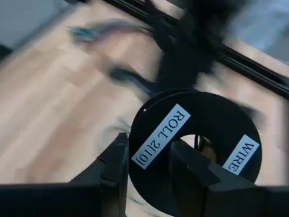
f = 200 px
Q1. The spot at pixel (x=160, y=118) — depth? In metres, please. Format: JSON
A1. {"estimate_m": 0.106}

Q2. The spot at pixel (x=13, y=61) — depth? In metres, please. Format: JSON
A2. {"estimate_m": 0.429}

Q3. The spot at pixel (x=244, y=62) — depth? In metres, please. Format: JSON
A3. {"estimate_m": 0.668}

